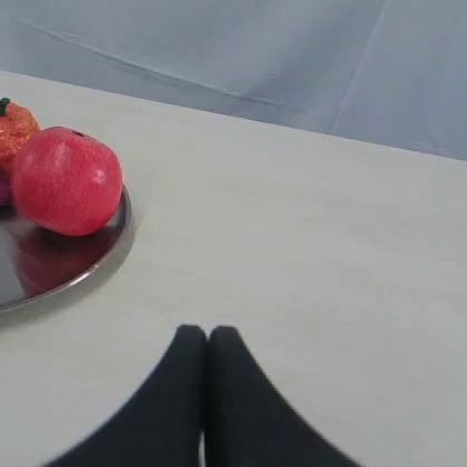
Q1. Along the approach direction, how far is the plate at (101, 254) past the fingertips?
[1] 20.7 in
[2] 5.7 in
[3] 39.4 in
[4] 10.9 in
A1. [4] 10.9 in

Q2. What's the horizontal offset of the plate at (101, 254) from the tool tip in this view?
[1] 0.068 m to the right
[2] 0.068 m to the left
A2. [2] 0.068 m to the left

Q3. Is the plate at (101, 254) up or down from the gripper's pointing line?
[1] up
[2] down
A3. [2] down

